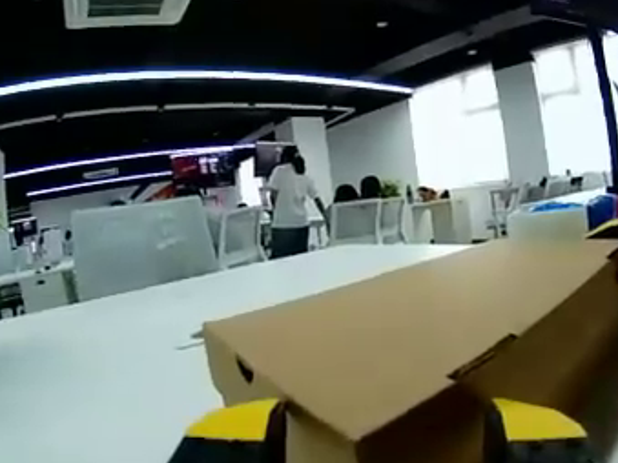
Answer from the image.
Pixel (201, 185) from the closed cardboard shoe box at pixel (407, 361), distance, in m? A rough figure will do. 3.62m.
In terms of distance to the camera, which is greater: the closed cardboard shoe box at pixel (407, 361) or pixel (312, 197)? Pixel (312, 197).
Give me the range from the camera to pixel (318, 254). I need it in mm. 1172mm.
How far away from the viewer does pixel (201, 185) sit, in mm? 3556mm.
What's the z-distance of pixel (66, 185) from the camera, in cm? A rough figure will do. 534cm.
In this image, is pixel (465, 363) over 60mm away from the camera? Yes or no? Yes.
